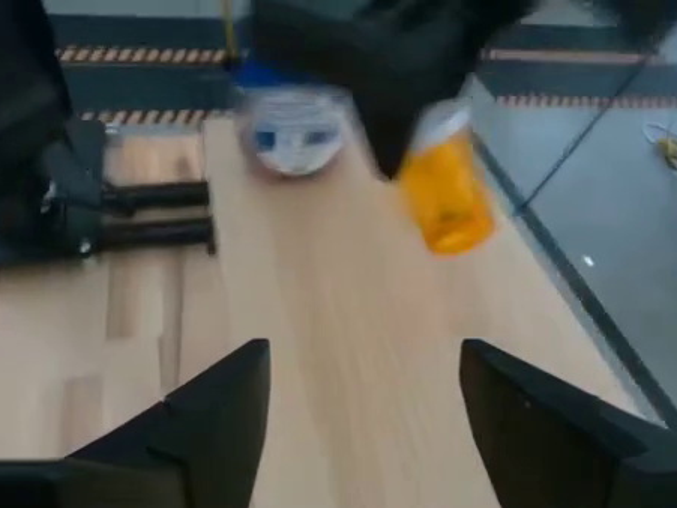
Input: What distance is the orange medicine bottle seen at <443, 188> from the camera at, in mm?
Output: 244 millimetres.
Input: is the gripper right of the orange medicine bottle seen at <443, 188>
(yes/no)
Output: No.
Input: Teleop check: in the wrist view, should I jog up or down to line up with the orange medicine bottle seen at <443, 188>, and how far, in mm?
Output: Up 10 millimetres.
